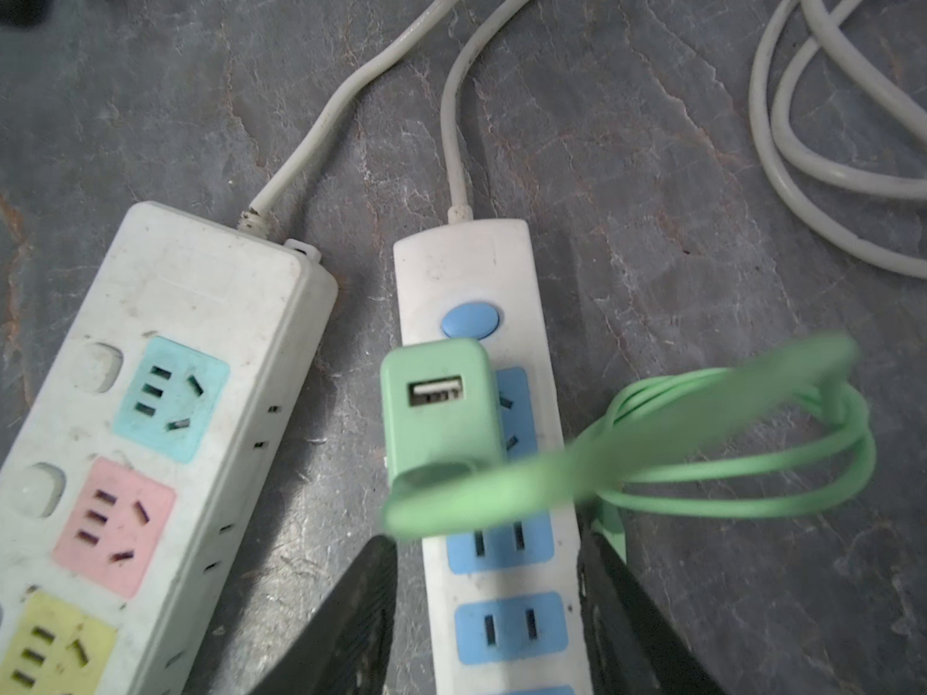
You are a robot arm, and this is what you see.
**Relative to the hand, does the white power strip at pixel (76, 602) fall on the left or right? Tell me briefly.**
Hmm, left.

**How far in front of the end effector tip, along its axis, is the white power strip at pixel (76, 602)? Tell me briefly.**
1.9 cm ahead.

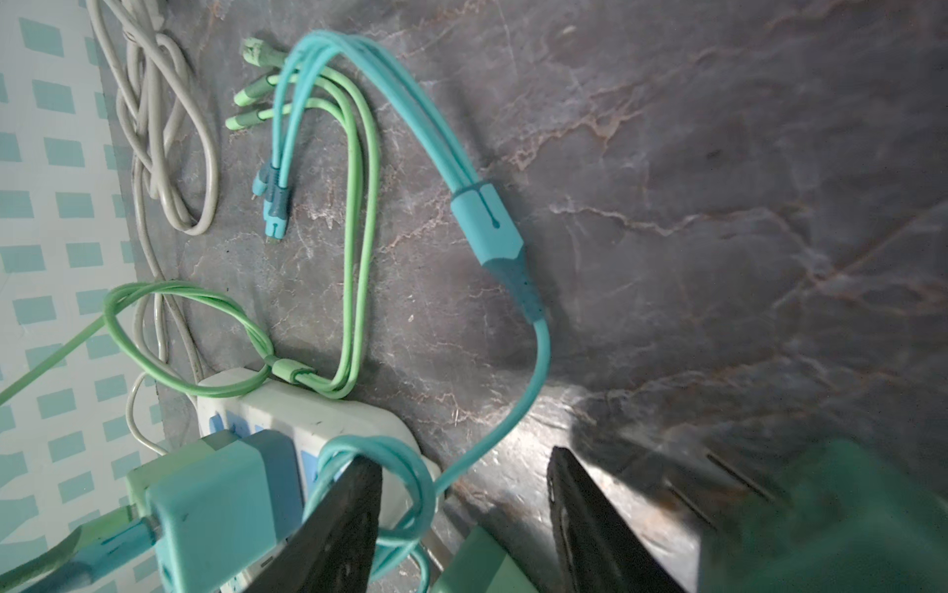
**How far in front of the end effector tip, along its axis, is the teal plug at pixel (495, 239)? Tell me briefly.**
3.0 cm ahead.

